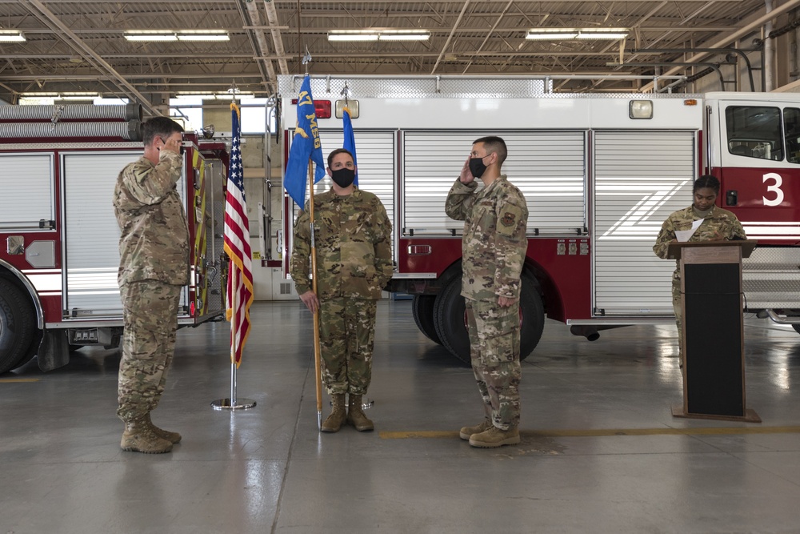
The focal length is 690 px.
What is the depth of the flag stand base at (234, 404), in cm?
562.5
